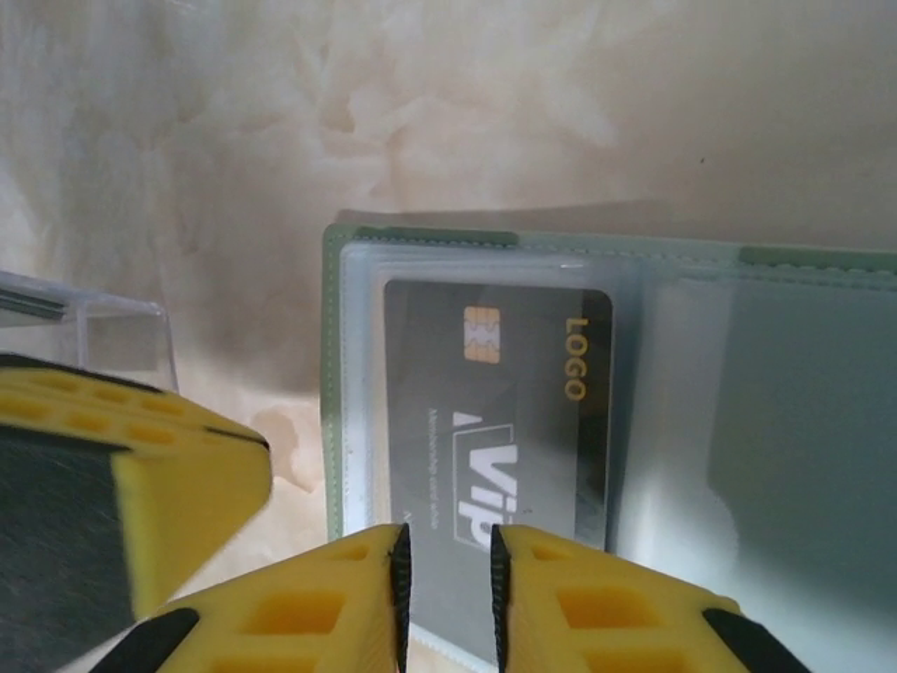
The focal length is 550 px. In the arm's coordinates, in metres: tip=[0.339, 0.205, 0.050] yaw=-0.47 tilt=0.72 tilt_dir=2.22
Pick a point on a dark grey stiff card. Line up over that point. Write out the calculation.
Dark grey stiff card: at (519, 407)
Going straight down, the gripper lands at: (529, 497)
Error right in the picture ≈ -0.003 m
Error up in the picture ≈ 0.019 m
Picture right, in the arm's axes = (cos(yaw), sin(yaw)) = (cos(-0.47), sin(-0.47)) = (0.892, -0.453)
Picture up, in the arm's axes = (-sin(yaw), cos(yaw)) = (0.453, 0.892)
Move = error right * picture right + error up * picture up = -0.003 * (0.892, -0.453) + 0.019 * (0.453, 0.892) = (0.006, 0.018) m
New position = tip + move = (0.339, 0.205) + (0.006, 0.018) = (0.345, 0.223) m
Distance to move = sqrt(0.006^2 + 0.018^2) = 0.019 m
Lined up before moving (within 0.02 m)? 0.019 < 0.02, so yes
